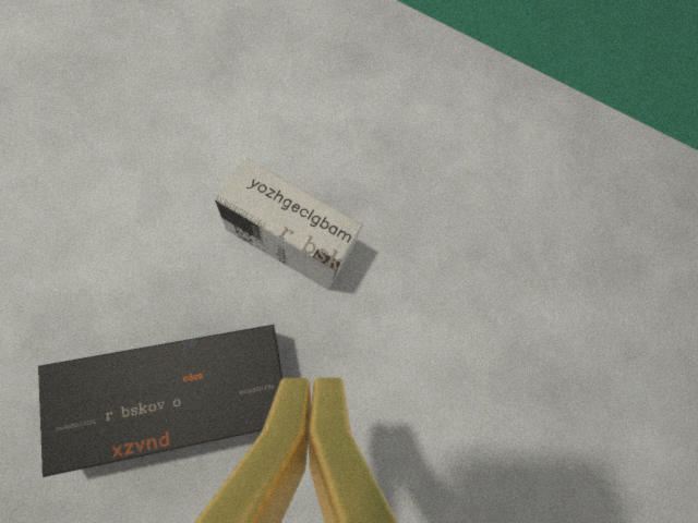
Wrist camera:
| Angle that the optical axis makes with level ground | 73 deg |
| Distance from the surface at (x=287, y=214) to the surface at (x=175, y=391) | 102 mm |
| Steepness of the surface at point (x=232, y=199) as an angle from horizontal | 1 deg |
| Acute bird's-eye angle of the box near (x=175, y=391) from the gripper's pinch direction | 11 deg |
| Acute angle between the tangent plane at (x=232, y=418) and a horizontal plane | 0 deg |
